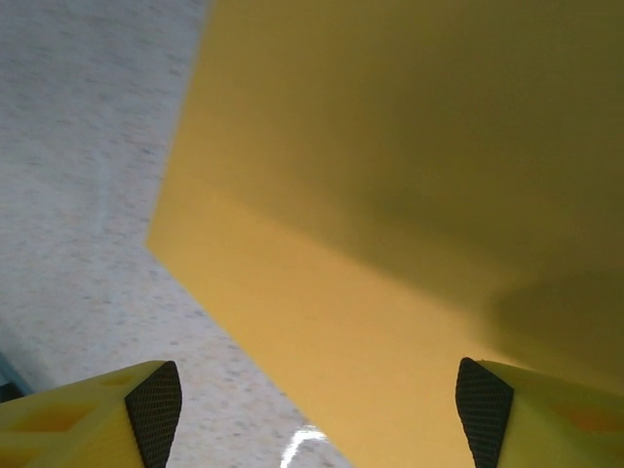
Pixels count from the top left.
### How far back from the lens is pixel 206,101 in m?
0.144

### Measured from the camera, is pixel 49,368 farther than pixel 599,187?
yep

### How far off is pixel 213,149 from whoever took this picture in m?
0.147

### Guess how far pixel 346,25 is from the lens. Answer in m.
0.108

